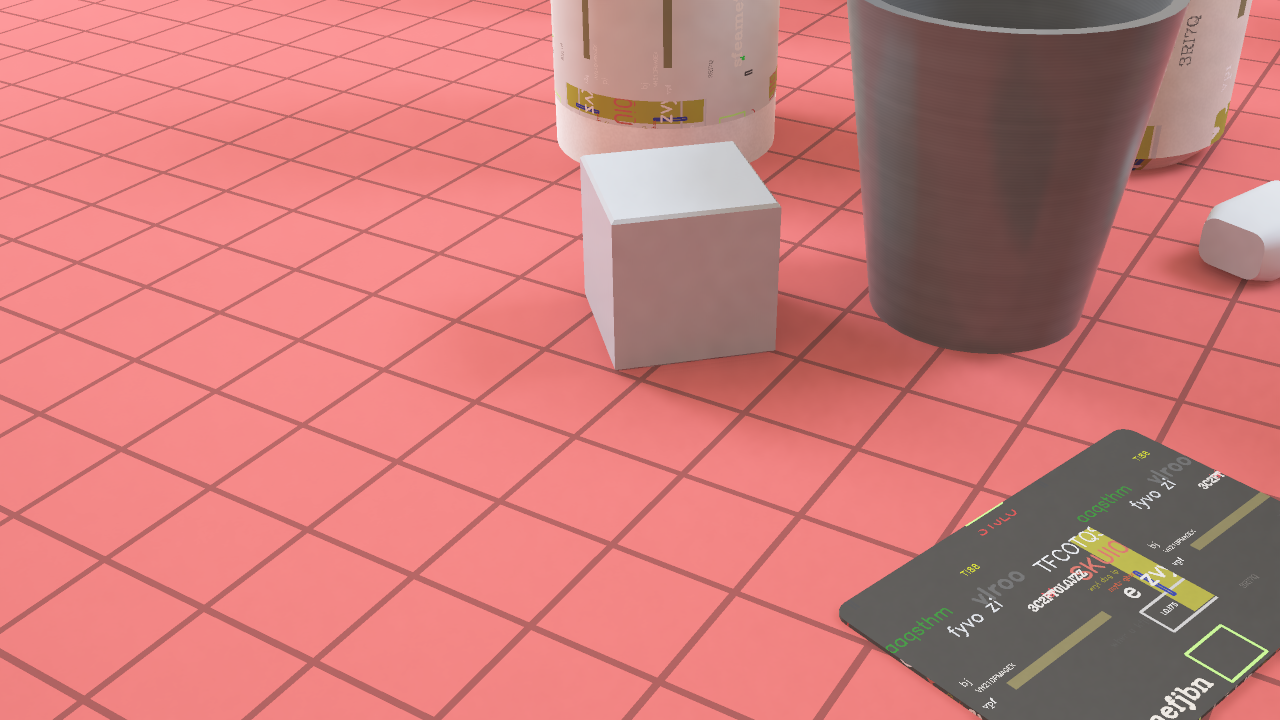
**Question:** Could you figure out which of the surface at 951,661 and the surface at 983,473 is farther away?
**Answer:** The surface at 983,473

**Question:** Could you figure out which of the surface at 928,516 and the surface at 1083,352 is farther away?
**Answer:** The surface at 1083,352

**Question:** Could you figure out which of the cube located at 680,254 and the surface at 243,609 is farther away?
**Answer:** The cube located at 680,254

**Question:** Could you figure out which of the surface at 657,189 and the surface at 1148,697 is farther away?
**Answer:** The surface at 657,189

